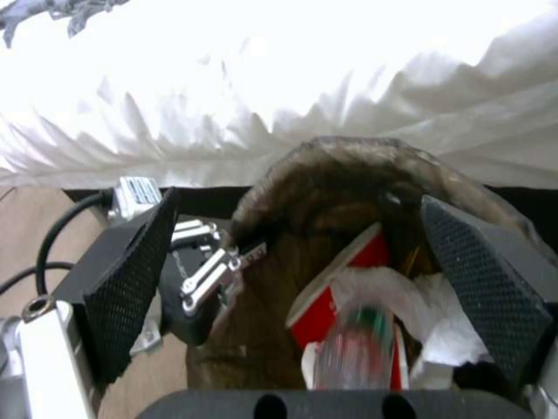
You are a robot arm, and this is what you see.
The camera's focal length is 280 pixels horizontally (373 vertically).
**Question:** Between the spot at [449, 219] and the spot at [471, 41], which is nearer the lens?
A) the spot at [471, 41] B) the spot at [449, 219]
**Answer:** B

**Question:** Is distance camera to the spot at [406, 45] smaller than 5 inches?
A) Yes B) No
**Answer:** B

**Question:** Depth reading at the spot at [437, 120]?
A) 14.9 inches B) 7.6 inches C) 56.4 inches D) 29.0 inches
**Answer:** B

**Question:** What's the distance to the spot at [356, 56] from the camera position?
A) 4.1 inches B) 7.9 inches
**Answer:** B

**Question:** camera to the spot at [421, 40] distance pls
A) 7.2 inches B) 3.5 inches
**Answer:** A

